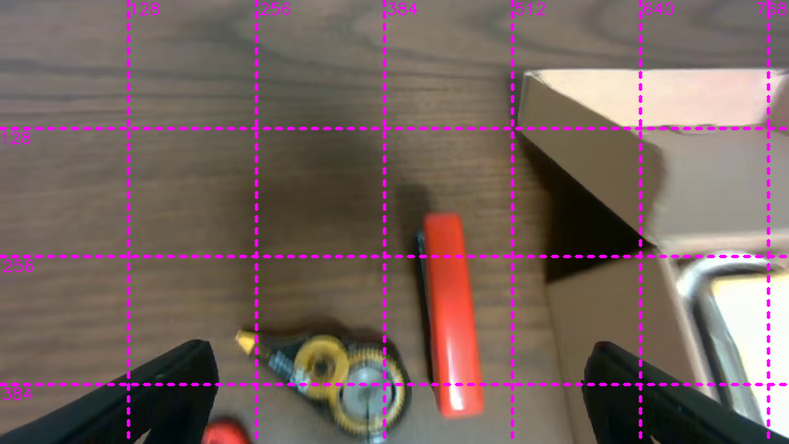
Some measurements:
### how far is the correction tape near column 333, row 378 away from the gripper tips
0.13 metres.

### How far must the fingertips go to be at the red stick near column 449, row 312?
0.11 metres.

